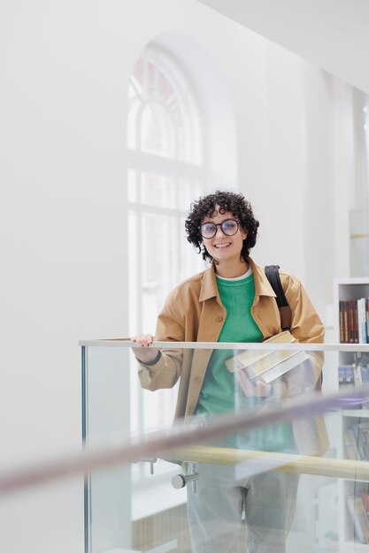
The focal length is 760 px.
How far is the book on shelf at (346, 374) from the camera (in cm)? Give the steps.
Endpoints: (345, 364), (345, 386)
True span ≈ 6.9 cm
Span in the image = 386 − 364 = 22 px
Distance = focal length × true span / span in the image = 760 × 6.9 / 22 = 238.4 cm
